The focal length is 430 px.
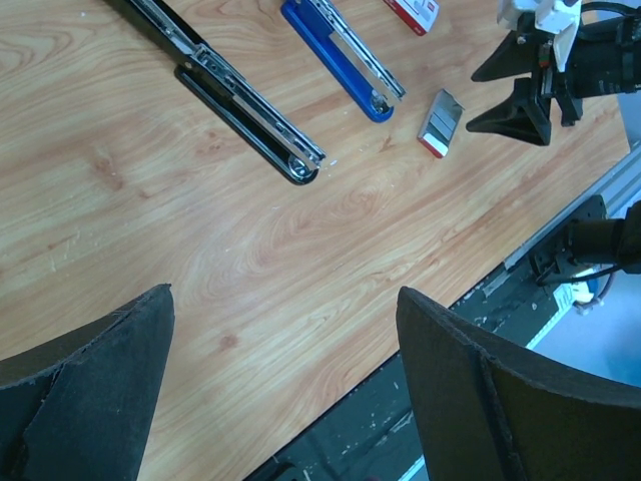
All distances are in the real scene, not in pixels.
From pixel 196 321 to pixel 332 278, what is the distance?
0.140 meters

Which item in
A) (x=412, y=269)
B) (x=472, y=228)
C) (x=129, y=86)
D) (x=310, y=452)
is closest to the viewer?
(x=129, y=86)

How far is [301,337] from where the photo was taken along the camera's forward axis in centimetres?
40.8

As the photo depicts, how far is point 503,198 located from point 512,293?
0.403ft

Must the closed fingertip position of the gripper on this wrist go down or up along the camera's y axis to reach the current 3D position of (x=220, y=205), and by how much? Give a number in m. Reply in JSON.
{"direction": "up", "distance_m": 0.048}

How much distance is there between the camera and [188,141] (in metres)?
0.352

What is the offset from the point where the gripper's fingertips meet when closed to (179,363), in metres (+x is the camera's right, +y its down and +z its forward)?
(-0.102, 0.081, 0.196)

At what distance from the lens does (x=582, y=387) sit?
7.3 cm

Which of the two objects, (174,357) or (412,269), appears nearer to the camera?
(174,357)

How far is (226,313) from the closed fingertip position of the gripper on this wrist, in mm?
233

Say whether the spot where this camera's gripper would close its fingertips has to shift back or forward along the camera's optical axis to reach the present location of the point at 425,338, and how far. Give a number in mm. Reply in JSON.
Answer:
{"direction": "back", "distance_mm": 26}

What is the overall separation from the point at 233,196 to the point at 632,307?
2.354ft

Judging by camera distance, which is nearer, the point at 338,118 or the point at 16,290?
the point at 16,290

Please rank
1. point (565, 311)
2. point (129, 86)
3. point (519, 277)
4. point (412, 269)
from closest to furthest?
point (129, 86) < point (412, 269) < point (519, 277) < point (565, 311)

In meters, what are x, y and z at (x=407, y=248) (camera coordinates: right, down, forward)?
(0.094, 0.008, 0.485)

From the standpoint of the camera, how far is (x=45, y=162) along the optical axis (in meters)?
0.294

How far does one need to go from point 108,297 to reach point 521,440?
12.20 inches

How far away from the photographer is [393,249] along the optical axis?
0.473 m

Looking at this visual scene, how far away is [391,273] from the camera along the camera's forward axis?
0.470 m

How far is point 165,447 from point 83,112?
0.881ft

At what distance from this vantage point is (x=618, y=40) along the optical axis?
1.092 ft

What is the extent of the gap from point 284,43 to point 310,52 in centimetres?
2.9

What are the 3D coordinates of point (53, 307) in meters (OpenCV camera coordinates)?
(-0.192, 0.048, 0.295)

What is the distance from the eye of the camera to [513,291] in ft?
1.901

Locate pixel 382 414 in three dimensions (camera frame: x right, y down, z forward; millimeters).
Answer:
(64, 182, 456)

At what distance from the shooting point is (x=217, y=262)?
1.194 feet

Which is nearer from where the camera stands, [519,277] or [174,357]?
[174,357]
